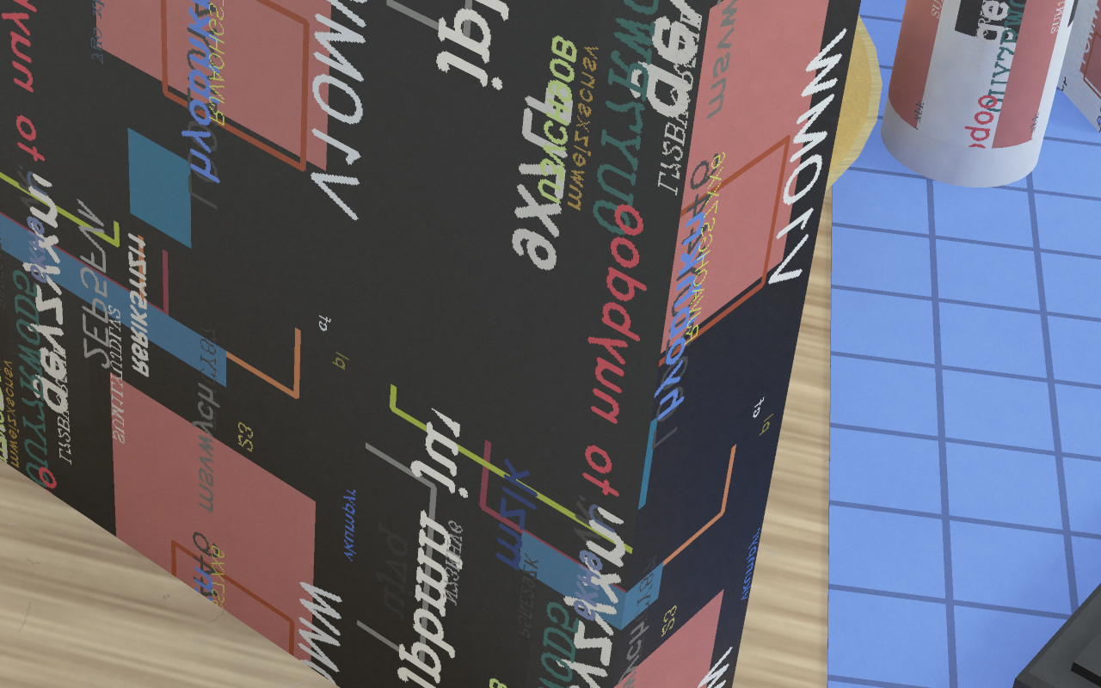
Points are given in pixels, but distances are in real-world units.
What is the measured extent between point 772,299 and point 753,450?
42 millimetres

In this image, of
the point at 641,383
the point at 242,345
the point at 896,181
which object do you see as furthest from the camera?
the point at 896,181

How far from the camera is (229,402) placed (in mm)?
548

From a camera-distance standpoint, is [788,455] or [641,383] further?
[788,455]

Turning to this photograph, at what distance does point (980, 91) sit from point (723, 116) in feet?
1.09

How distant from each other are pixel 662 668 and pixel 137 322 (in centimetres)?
14.5

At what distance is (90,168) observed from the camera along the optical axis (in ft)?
1.77

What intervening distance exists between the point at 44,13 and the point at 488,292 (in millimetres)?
126

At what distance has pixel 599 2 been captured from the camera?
0.42 m

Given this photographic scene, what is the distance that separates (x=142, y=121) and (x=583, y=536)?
0.13 metres

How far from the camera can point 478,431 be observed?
0.49 m

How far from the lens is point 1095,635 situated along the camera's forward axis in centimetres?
58.8

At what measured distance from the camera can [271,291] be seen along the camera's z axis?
1.700 ft

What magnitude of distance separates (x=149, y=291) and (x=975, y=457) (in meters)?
0.24

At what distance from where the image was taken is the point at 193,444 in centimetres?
56.5

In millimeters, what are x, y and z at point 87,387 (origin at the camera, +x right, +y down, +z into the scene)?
(-112, 11, 583)

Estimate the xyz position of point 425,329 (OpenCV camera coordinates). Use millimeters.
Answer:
(-26, -3, 491)

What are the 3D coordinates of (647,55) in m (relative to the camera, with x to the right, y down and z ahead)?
(0.017, -0.050, 0.418)

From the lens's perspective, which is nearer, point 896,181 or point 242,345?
point 242,345

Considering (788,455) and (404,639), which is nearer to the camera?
(404,639)

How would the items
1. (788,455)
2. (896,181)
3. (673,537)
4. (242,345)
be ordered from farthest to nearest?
1. (896,181)
2. (788,455)
3. (242,345)
4. (673,537)

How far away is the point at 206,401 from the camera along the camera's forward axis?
21.78 inches

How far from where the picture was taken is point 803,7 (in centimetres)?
43.3
